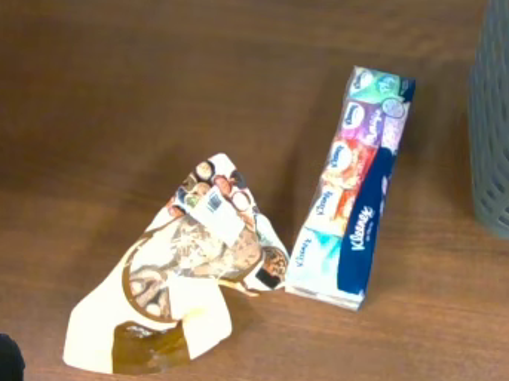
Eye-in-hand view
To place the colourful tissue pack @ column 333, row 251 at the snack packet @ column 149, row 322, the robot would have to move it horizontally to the left in the image.
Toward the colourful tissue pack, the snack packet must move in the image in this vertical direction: up.
